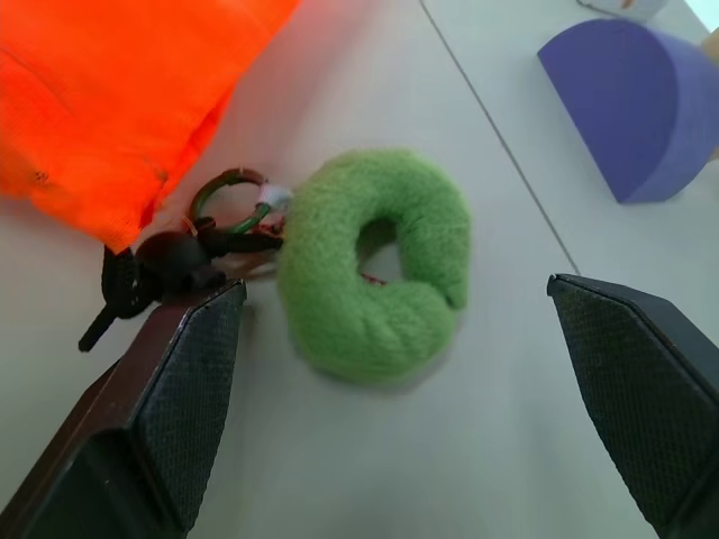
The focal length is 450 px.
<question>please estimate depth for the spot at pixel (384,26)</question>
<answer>about 0.196 metres</answer>
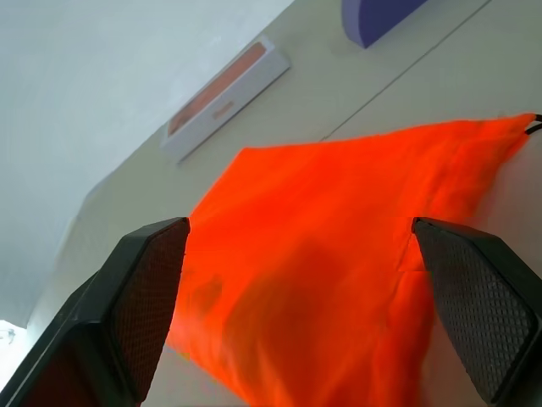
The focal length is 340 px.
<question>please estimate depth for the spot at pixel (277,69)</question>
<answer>about 0.364 metres</answer>
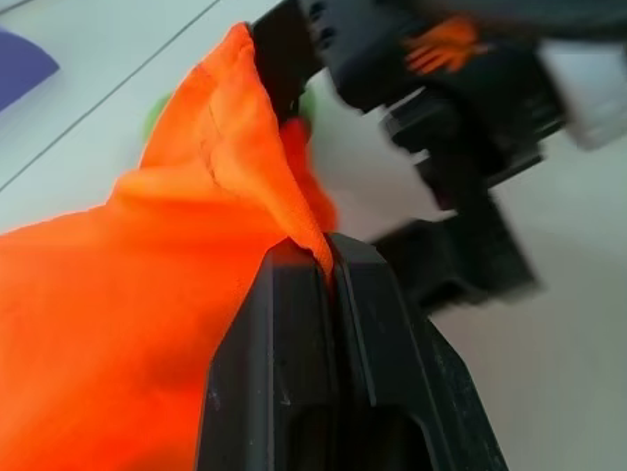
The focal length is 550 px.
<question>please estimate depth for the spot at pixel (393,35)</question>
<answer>about 0.109 metres</answer>
